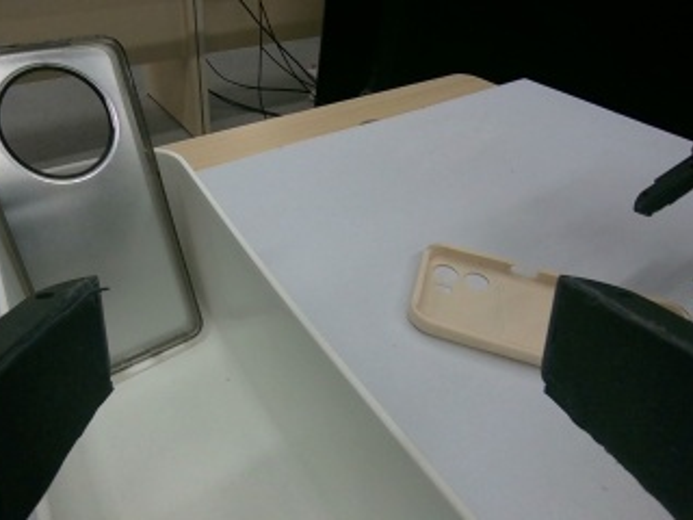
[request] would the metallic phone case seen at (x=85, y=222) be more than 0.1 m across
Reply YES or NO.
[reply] NO
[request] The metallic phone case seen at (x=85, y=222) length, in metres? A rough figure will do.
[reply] 0.16 m
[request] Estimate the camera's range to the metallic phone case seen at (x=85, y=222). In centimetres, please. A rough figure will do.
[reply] 23 cm
